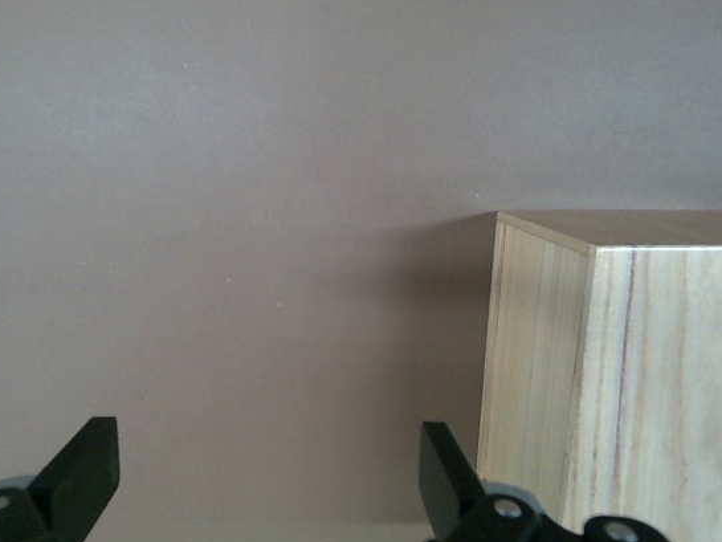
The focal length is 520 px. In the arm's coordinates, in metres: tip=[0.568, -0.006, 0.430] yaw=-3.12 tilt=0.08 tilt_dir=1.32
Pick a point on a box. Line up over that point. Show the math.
Box: pixel (615, 371)
Going straight down, the gripper lands at: (302, 247)
Error right in the image ≈ 0.252 m
Error up in the image ≈ -0.071 m
Image right, in the arm's axes = (cos(yaw), sin(yaw)) = (cos(-3.12), sin(-3.12)) = (-1.000, -0.022)
Image up, in the arm's axes = (-sin(yaw), cos(yaw)) = (0.022, -1.000)
Move = error right · image right + error up · image up = 0.252 · (-1.000, -0.022) + (-0.071) · (0.022, -1.000) = (-0.254, 0.065) m
New position = tip + move = (0.568, -0.006) + (-0.254, 0.065) = (0.314, 0.059) m
Distance to move = √((-0.254)² + 0.065²) = 0.262 m
Lined up already (within 0.02 m)? 0.262 ≥ 0.02, so no
